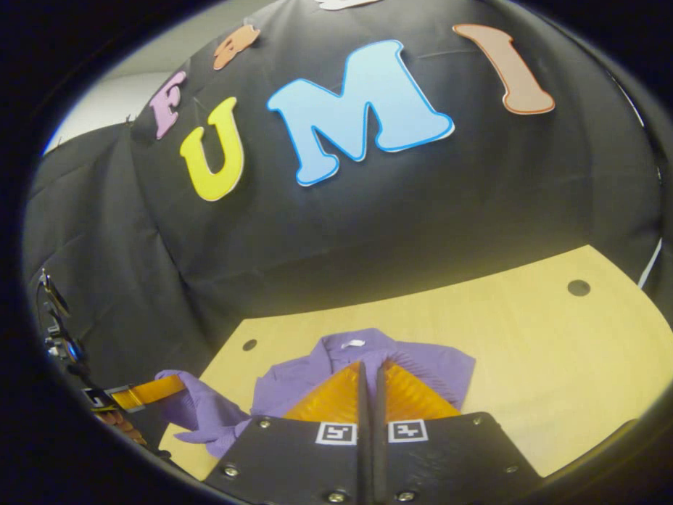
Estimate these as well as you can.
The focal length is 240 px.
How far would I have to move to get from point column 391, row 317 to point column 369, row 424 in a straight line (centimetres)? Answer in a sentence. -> Between point column 391, row 317 and point column 369, row 424, the distance is 41.9 cm.
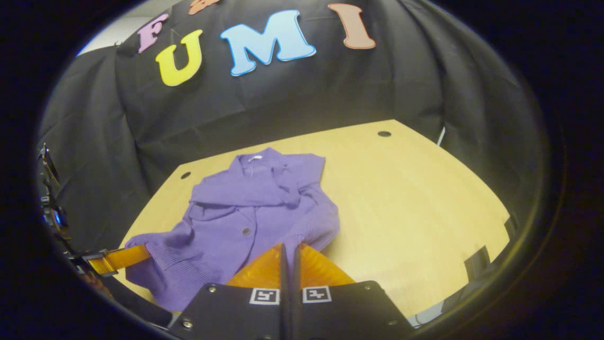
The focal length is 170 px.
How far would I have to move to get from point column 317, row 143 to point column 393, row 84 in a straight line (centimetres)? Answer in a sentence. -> Between point column 317, row 143 and point column 393, row 84, the distance is 46.0 cm.
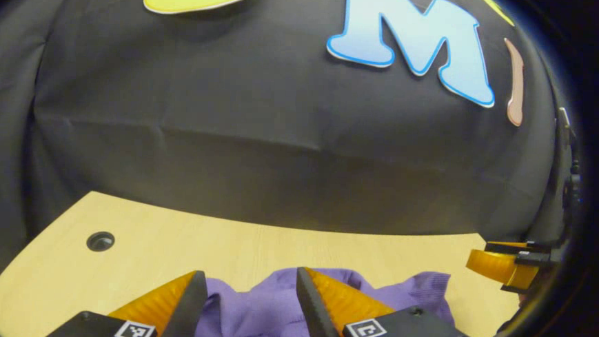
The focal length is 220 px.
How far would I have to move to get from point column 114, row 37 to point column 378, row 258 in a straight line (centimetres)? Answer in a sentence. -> Between point column 114, row 37 and point column 378, row 258, the distance is 82.6 cm.
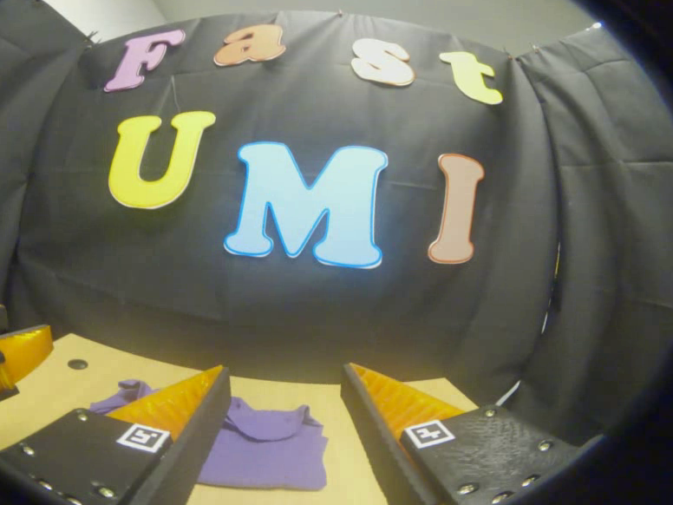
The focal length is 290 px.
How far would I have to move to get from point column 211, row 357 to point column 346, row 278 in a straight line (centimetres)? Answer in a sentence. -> Between point column 211, row 357 and point column 346, row 278, the distance is 38.3 cm.
